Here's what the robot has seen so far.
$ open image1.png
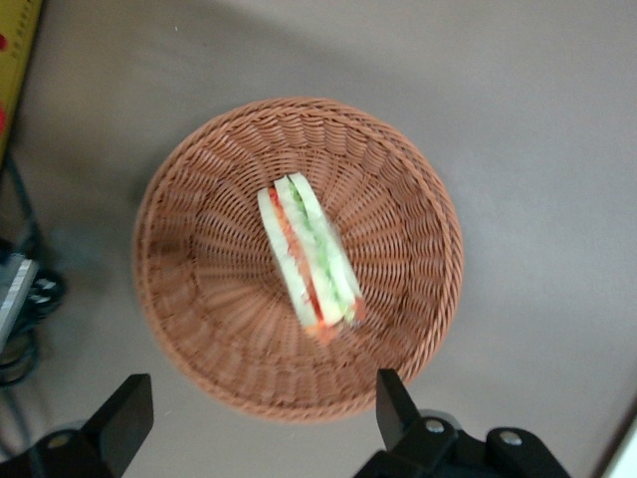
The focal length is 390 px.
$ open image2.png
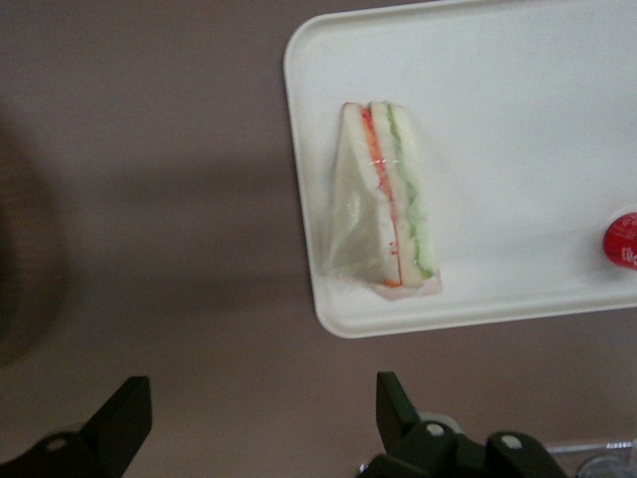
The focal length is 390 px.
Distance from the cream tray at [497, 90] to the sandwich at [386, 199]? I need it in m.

0.124

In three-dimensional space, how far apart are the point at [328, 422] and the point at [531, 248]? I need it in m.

0.265

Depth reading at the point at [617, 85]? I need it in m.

0.303

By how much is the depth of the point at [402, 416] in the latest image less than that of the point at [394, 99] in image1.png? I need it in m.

0.254

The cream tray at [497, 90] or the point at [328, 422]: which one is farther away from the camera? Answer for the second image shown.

point at [328, 422]

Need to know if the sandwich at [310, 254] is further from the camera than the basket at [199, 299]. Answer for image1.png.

No

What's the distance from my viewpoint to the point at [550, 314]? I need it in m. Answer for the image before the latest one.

0.395

